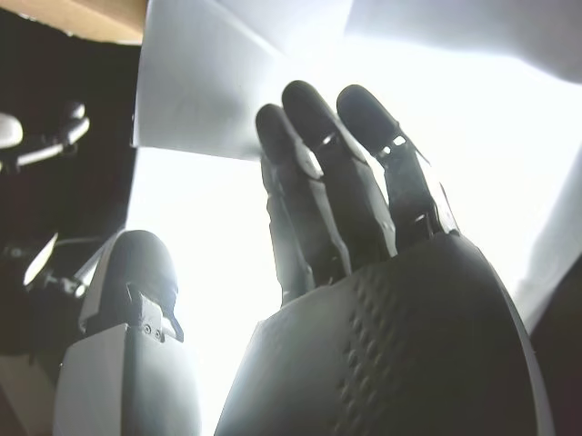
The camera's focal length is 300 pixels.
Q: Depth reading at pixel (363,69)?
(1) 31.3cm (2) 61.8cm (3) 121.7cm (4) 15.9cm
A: 1
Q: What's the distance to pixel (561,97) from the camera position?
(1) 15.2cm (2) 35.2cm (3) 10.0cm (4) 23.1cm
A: 4
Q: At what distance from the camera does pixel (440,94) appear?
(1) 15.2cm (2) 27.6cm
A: 2
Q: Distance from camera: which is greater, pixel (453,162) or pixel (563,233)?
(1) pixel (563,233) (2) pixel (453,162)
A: 2
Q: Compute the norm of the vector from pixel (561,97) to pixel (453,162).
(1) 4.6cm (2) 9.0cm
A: 2
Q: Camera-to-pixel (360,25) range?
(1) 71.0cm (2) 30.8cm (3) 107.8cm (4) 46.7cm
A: 2
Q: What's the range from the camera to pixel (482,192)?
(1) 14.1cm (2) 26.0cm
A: 2
